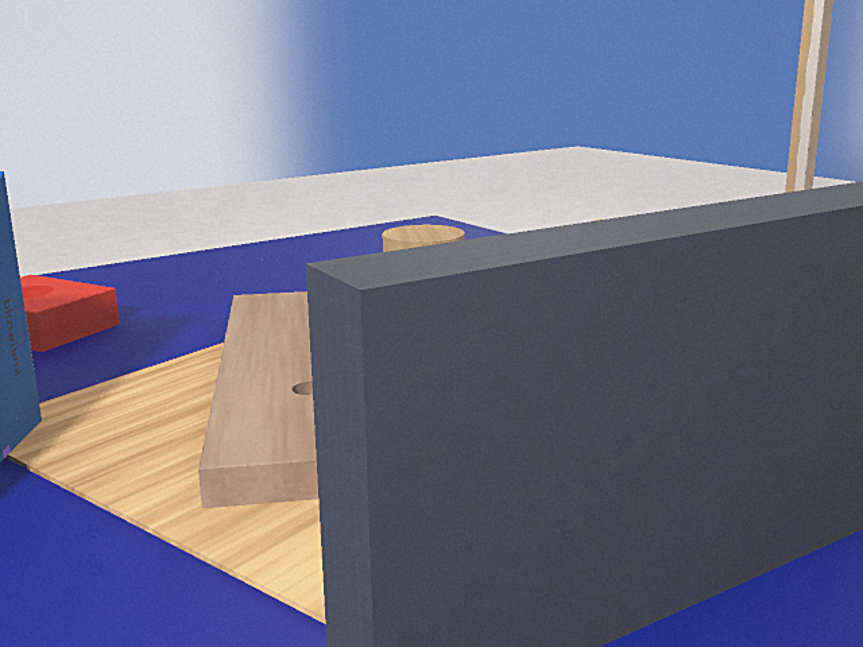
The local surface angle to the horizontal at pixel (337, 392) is 90 degrees.
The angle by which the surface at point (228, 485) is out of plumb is 0 degrees.
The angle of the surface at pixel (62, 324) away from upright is 0 degrees.
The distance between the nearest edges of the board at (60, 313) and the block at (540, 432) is 0.280 meters.
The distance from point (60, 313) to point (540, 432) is 0.317 meters.
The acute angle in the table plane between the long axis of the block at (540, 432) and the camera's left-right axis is 31 degrees.
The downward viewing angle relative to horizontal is 18 degrees.
